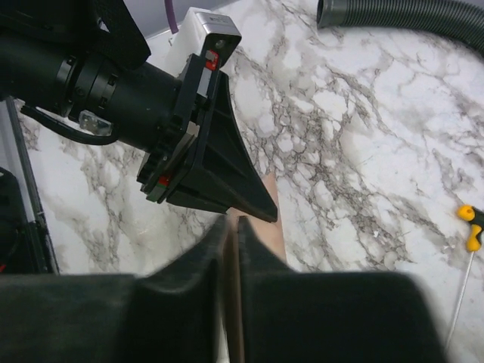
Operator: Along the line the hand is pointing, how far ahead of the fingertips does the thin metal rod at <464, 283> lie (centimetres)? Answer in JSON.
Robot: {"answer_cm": 5.4}
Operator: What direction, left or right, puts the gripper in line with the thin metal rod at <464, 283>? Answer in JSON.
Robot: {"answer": "right"}
